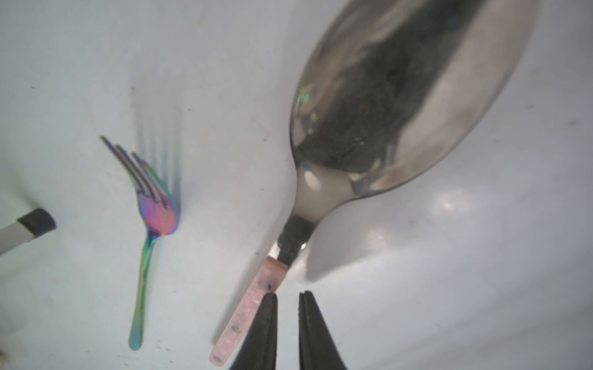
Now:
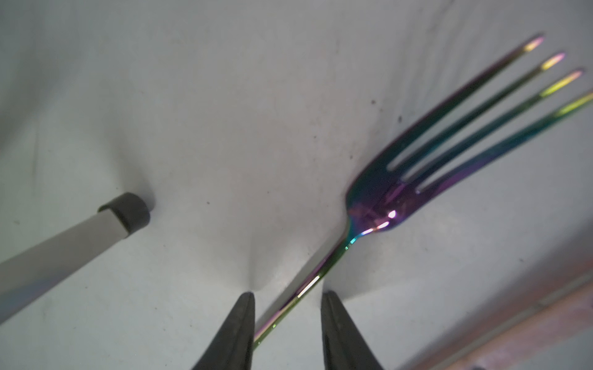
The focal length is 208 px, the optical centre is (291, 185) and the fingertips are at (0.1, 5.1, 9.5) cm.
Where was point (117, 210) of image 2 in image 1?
[24, 221]
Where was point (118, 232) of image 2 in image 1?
[24, 236]
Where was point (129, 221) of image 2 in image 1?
[34, 228]
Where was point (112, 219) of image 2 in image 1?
[20, 227]
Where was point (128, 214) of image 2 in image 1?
[32, 223]
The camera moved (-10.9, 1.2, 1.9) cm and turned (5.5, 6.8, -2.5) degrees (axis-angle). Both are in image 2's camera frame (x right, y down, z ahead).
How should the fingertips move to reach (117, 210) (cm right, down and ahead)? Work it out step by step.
Match in image 1: (24, 221)
Lens distortion: small
Corrected for the turn = (24, 221) rotated by (-5.5, -6.8, 2.5) degrees = (-63, 236)
Parallax in x = -63 − 117 = -180 px
Pixels from centre = -63 − 291 = -354 px
Depth = (focal length × move right − pixels from centre × move ahead) ÷ parallax = (208 × (-10.9) − (-354) × 1.9) ÷ (-180) = (-2267.2 − (-672.6)) ÷ (-180) = -1594.6 ÷ (-180) = 8.9 cm
Right of the camera = (x − centre x) × depth ÷ focal length = (117 − 291) × 8.9 ÷ 208 = -7.4 cm
Down from the camera = (y − centre y) × depth ÷ focal length = (210 − 185) × 8.9 ÷ 208 = 1.1 cm
Offset = (right, down, depth) − fingertips = (-7.4, 1.1, 8.9) − (0.1, 5.1, 9.5) = (-7.5, -4.0, -0.6) cm
Would closing now pinch that exact spot? no
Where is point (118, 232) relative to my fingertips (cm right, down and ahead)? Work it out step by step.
Match in image 1: (24, 236)
Lens distortion: small
Corrected for the turn = (24, 236) rotated by (-5.5, -6.8, 2.5) degrees = (-67, 255)
Parallax in x = -67 − 118 = -185 px
Pixels from centre = -67 − 291 = -358 px
Depth = (focal length × move right − pixels from centre × move ahead) ÷ parallax = (208 × (-10.9) − (-358) × 1.9) ÷ (-185) = (-2267.2 − (-680.2)) ÷ (-185) = -1587 ÷ (-185) = 8.6 cm
Right of the camera ≈ -7.2 cm
Down from the camera ≈ 1.8 cm
Offset = (right, down, depth) − fingertips = (-7.2, 1.8, 8.6) − (0.1, 5.1, 9.5) = (-7.3, -3.3, -0.9) cm
Would closing now pinch that exact spot? no
